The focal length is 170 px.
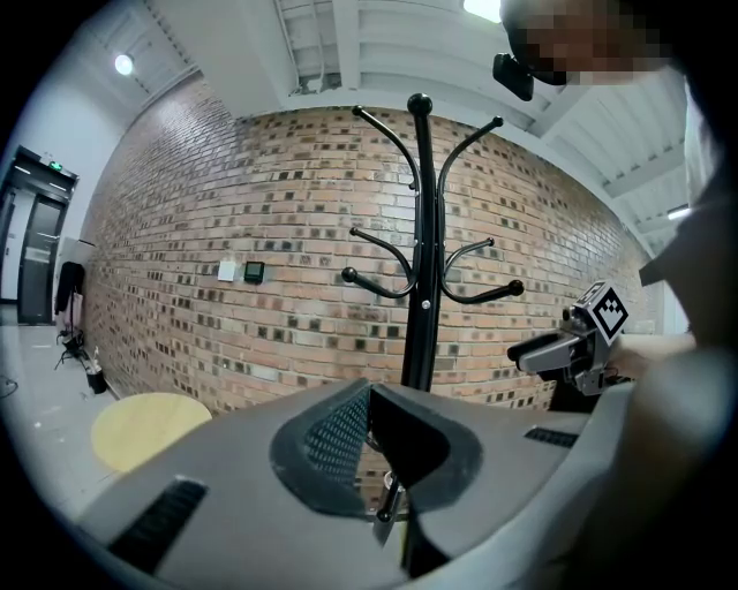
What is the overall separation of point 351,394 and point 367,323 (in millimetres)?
597

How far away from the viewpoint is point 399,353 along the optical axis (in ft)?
2.207

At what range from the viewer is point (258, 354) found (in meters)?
0.660

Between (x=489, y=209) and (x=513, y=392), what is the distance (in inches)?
37.23

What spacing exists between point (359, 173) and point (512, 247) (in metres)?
0.826

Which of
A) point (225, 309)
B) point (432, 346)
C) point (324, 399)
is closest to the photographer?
point (324, 399)

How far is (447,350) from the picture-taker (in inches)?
26.65

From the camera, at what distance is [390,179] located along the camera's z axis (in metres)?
0.710

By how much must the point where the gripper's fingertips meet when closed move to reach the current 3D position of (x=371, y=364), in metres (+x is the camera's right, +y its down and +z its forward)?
(-0.004, 0.236, 0.558)

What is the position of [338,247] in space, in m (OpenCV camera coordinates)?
(-0.133, -0.189, 0.689)

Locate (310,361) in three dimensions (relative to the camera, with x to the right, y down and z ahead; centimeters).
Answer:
(-24.7, 28.1, 66.4)

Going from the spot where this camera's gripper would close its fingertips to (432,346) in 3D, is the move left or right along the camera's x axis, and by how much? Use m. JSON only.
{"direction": "right", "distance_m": 0.092}

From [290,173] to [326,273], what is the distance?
0.555 meters

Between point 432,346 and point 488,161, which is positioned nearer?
point 432,346

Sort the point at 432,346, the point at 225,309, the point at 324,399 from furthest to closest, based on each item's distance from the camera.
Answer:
the point at 225,309 → the point at 432,346 → the point at 324,399

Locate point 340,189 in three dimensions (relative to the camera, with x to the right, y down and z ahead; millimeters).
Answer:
(-135, -466, 703)

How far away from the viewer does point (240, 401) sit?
0.644 m

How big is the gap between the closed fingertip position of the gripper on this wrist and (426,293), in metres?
0.179

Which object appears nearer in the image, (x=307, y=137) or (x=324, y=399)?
(x=324, y=399)

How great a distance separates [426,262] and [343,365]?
0.564 metres

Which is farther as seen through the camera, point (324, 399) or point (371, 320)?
point (371, 320)

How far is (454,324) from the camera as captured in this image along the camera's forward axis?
2.240 feet

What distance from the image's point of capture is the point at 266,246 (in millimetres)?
685

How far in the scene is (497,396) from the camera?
670mm

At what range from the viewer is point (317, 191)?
2.300 ft

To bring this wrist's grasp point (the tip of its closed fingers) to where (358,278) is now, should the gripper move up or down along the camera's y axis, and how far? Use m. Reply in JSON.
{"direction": "up", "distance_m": 0.073}

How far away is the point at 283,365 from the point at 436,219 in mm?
760
